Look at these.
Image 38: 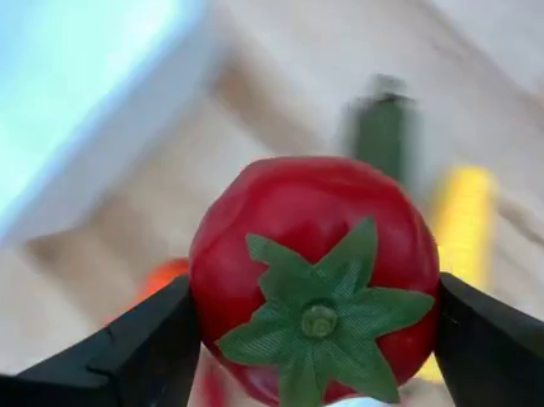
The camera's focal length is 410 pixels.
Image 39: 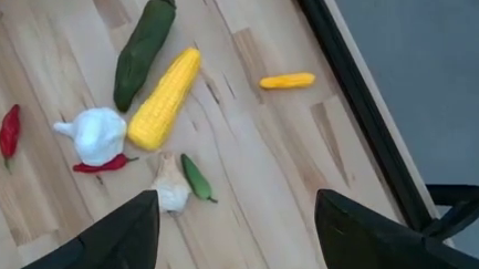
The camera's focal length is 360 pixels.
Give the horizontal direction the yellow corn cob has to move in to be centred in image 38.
Left
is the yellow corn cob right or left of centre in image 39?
Left
